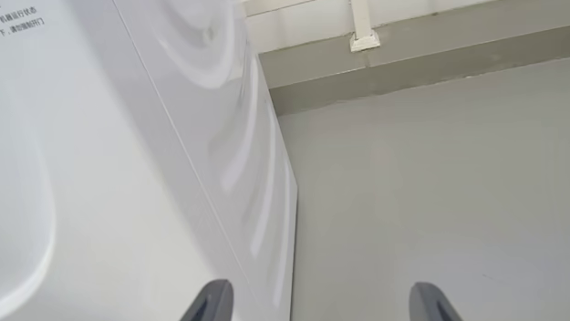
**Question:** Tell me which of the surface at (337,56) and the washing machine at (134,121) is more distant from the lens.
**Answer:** the surface at (337,56)

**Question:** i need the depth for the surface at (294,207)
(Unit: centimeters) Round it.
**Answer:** approximately 79 centimeters

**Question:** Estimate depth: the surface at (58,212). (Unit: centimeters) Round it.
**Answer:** approximately 36 centimeters

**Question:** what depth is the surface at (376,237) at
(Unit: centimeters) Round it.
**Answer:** approximately 71 centimeters

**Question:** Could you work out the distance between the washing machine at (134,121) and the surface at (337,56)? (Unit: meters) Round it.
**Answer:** approximately 0.91 meters

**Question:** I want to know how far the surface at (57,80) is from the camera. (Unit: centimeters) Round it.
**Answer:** approximately 31 centimeters

